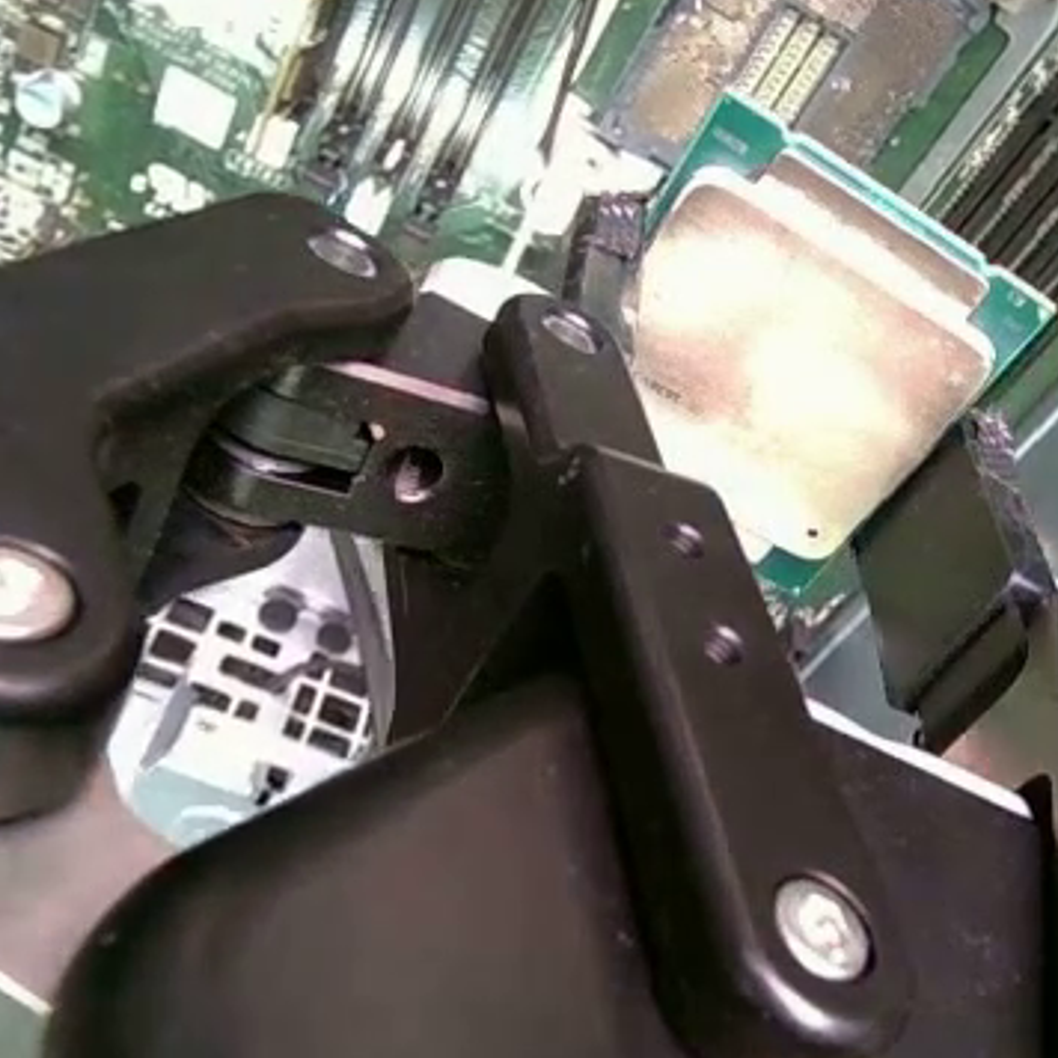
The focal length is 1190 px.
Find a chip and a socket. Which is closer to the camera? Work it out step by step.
Chip: pixel (809, 378), depth ≈ 14.6 cm
Socket: pixel (780, 22), depth ≈ 21.3 cm
Compare the depths: 14.6 < 21.3
Closer to the camera: chip
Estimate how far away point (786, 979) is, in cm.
6.3
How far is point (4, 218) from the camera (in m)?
0.246
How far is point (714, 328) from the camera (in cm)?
14.2
